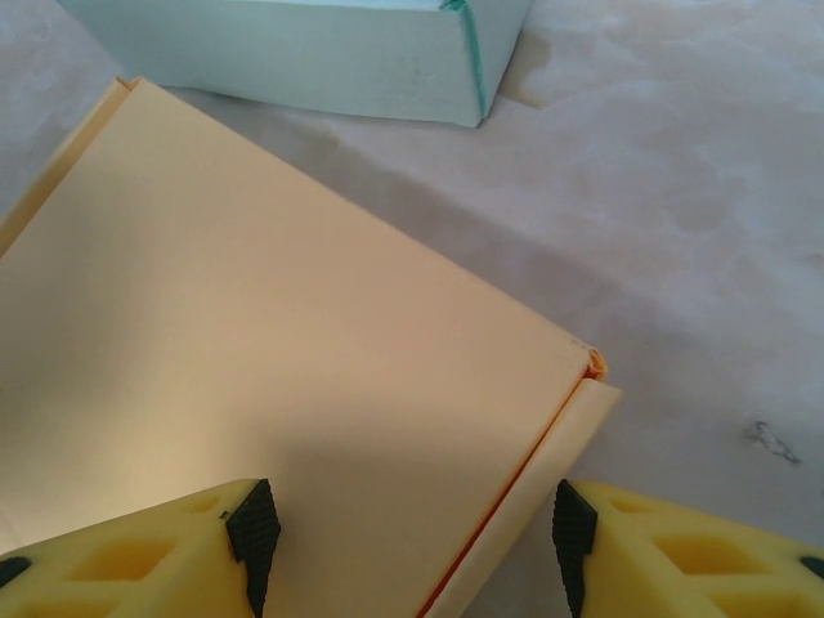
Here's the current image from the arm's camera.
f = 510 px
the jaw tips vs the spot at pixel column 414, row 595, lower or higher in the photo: Higher.
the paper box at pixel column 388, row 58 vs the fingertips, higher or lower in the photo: Higher.
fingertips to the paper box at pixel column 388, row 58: 0.113 metres.
